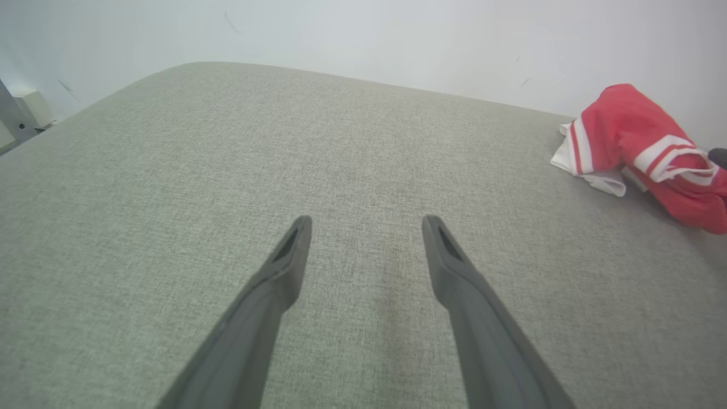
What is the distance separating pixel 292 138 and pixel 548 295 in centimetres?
22.1

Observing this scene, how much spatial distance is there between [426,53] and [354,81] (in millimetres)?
241

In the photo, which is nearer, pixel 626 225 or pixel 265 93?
pixel 626 225

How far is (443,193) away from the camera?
0.681ft

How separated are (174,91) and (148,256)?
0.731 feet

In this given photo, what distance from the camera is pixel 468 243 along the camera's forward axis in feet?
0.588

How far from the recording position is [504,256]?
17.5 centimetres

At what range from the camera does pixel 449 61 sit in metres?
0.526

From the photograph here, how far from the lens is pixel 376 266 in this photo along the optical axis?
0.162 metres

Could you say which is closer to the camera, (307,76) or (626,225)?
(626,225)

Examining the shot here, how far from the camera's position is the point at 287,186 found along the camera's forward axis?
19.7 centimetres

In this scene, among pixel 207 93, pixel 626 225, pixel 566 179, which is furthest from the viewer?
pixel 207 93

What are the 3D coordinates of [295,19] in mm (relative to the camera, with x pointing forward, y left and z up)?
(501, 128, 366)

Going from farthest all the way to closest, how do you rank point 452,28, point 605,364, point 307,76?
point 452,28
point 307,76
point 605,364

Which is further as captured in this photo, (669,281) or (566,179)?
(566,179)

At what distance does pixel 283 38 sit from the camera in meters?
0.521

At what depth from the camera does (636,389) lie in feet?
0.437

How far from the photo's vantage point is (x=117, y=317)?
13.1 centimetres

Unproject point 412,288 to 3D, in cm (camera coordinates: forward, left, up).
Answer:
(15.6, -2.7, -4.1)

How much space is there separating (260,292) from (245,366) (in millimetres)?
19

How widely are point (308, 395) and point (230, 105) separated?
0.270m

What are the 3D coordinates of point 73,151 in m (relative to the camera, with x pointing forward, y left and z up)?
(0.208, 0.234, 0.052)

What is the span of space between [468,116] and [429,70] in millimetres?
282
